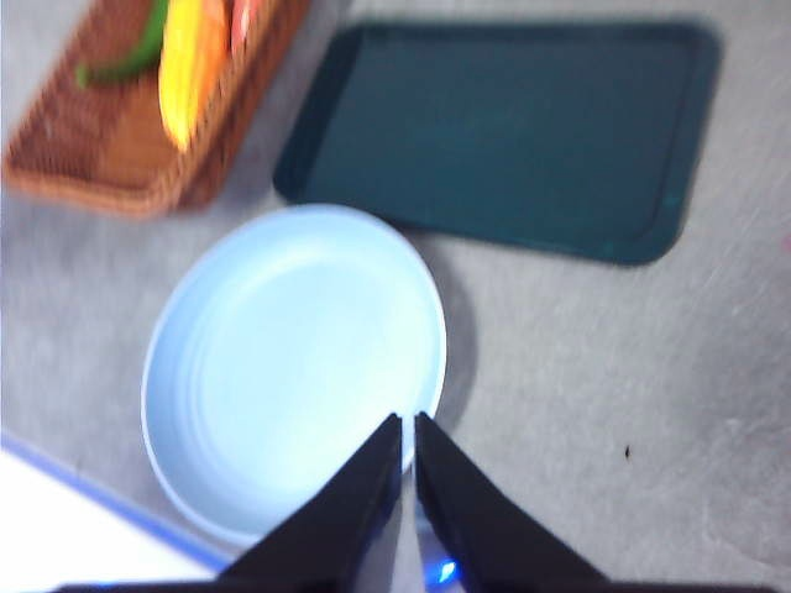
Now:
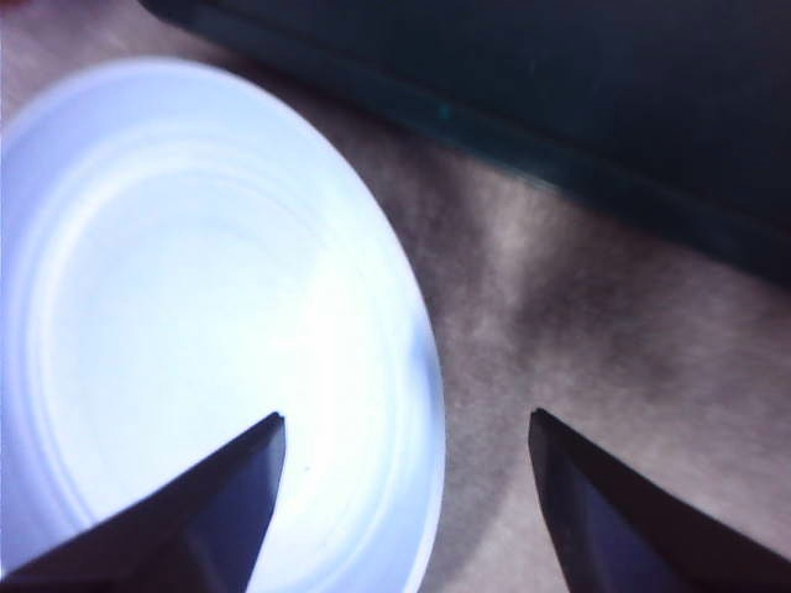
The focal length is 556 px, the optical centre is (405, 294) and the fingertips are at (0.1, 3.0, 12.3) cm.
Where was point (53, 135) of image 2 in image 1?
[251, 244]
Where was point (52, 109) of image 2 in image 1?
[250, 234]
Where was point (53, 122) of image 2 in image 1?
[251, 239]
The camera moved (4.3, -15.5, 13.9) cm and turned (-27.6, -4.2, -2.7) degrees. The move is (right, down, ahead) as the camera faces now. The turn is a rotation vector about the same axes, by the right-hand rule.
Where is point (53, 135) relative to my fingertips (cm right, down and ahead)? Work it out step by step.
Match in image 1: (251, 244)
Lens distortion: small
Corrected for the turn = (251, 244) rotated by (27.6, 4.2, 2.7) degrees = (281, -67)
Shift in x = 281 - 53 = 228 px
Pixels from centre = 281 - 405 = -124 px
Depth = (focal length * move right - pixels from centre * move ahead) / shift = (556 * 4.3 - (-124) * 13.9) / 228 = (2390.8 - (-1723.6)) / 228 = 4114.4 / 228 = 18.0 cm
Right of the camera = (x - centre x) * depth / focal length = (53 - 405) * 18.0 / 556 = -11.4 cm
Down from the camera = (y - centre y) * depth / focal length = (135 - 294) * 18.0 / 556 = -5.1 cm
Offset = (right, down, depth) - fingertips = (-11.4, -5.1, 18.0) - (0.1, 3.0, 12.3) = (-11.5, -8.1, 5.7) cm
Between the fingers? no
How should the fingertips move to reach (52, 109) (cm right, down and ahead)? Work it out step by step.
Match in image 1: (250, 234)
Lens distortion: small
Corrected for the turn = (250, 234) rotated by (27.6, 4.2, 2.7) degrees = (279, -81)
Shift in x = 279 - 52 = 227 px
Pixels from centre = 279 - 405 = -126 px
Depth = (focal length * move right - pixels from centre * move ahead) / shift = (556 * 4.3 - (-126) * 13.9) / 227 = (2390.8 - (-1751.4)) / 227 = 4142.2 / 227 = 18.2 cm
Right of the camera = (x - centre x) * depth / focal length = (52 - 405) * 18.2 / 556 = -11.6 cm
Down from the camera = (y - centre y) * depth / focal length = (109 - 294) * 18.2 / 556 = -6.1 cm
Offset = (right, down, depth) - fingertips = (-11.6, -6.1, 18.2) - (0.1, 3.0, 12.3) = (-11.7, -9.1, 5.9) cm
Between the fingers? no
